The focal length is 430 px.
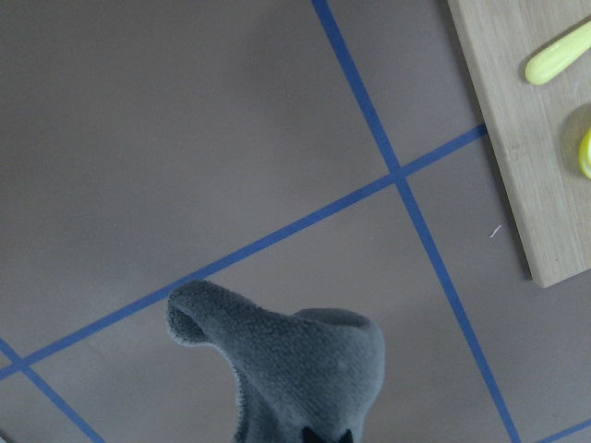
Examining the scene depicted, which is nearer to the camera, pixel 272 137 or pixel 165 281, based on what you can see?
pixel 272 137

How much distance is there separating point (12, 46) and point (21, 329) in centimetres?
24.5

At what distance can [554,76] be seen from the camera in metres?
0.327

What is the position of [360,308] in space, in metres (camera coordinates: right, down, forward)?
(0.063, 0.082, 0.415)

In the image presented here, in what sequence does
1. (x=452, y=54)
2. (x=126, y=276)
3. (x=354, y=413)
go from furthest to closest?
(x=126, y=276) > (x=452, y=54) > (x=354, y=413)

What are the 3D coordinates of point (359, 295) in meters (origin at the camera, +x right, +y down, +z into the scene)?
(0.061, 0.068, 0.410)

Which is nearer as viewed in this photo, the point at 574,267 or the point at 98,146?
the point at 98,146

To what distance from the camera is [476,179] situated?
376 mm

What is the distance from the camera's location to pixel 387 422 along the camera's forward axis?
0.473 meters

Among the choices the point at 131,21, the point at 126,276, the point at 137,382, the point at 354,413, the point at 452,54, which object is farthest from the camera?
the point at 137,382

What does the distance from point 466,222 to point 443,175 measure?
52mm

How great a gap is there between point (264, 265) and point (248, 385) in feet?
0.802

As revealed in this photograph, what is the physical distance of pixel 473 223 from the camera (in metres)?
0.391

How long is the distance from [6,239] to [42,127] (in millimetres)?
105

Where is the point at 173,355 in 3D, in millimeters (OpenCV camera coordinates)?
(-119, 128, 418)

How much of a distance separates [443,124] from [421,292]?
15.9cm

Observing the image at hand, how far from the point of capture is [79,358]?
1.345ft

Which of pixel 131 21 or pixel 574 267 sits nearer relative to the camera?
pixel 131 21

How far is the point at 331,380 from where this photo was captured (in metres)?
0.126

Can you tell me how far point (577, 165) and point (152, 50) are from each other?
1.165 ft

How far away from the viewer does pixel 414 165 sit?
366 millimetres

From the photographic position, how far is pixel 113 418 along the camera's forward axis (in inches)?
17.33

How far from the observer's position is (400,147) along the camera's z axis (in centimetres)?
35.9
